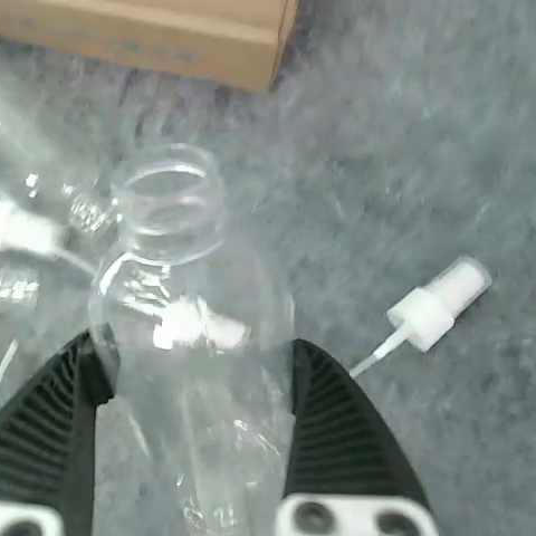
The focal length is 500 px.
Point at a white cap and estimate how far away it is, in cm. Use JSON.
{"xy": [426, 313], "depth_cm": 22.8}
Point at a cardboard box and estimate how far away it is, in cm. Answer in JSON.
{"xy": [227, 41], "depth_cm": 19.4}
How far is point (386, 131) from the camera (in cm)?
24.2
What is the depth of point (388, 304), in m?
0.238
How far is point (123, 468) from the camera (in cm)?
24.0
